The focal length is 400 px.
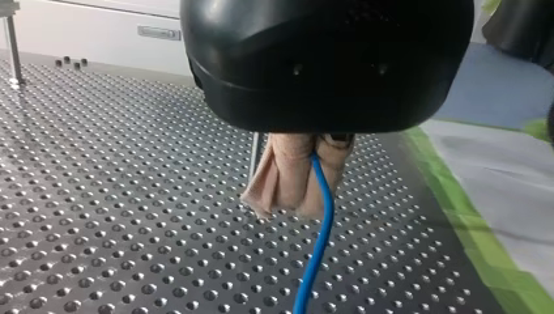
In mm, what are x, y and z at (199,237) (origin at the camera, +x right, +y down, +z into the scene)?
(-66, 55, 320)

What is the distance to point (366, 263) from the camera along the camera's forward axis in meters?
0.317

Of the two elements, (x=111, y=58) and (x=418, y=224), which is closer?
(x=418, y=224)

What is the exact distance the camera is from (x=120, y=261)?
280 mm

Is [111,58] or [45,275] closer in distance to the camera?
[45,275]

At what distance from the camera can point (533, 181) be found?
21.35 inches

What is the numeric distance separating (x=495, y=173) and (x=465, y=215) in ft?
0.521

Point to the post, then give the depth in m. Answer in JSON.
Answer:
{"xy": [254, 152], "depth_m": 0.346}

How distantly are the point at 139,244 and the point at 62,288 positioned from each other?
0.061 metres

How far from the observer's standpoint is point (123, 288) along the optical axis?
26.1 cm

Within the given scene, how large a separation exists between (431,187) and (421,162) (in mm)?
70

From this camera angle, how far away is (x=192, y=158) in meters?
0.434

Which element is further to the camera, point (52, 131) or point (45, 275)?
point (52, 131)

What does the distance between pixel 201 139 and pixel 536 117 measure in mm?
695

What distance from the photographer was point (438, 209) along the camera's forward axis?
1.364 feet

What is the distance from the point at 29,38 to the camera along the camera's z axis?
1.073 metres

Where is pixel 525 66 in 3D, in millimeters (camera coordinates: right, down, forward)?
(656, -277, 1068)

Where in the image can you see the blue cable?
[319, 242]

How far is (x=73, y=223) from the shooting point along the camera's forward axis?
12.14 inches
